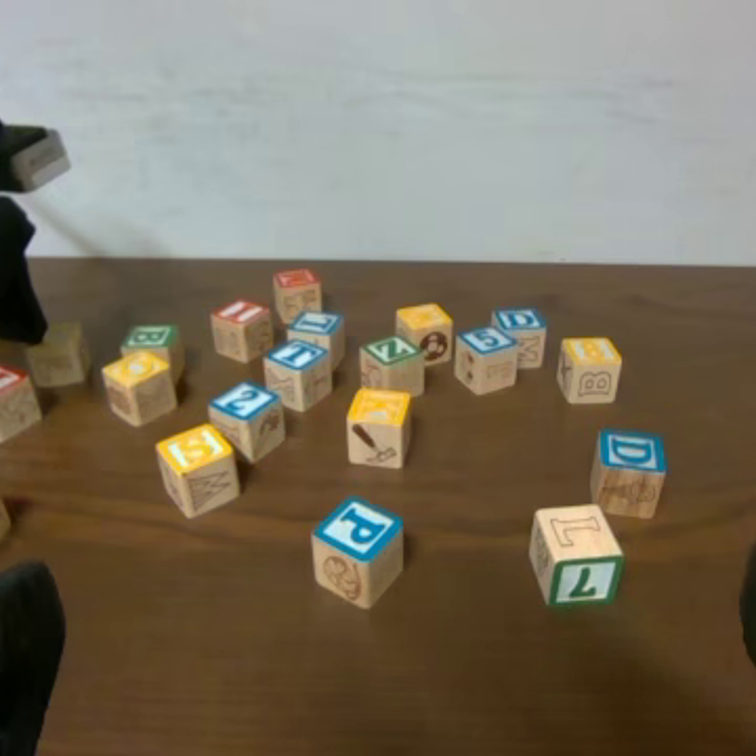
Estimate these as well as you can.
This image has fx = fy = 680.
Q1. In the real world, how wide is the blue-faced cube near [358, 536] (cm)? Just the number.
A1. 4.0

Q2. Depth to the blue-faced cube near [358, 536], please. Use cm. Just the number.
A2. 28.8

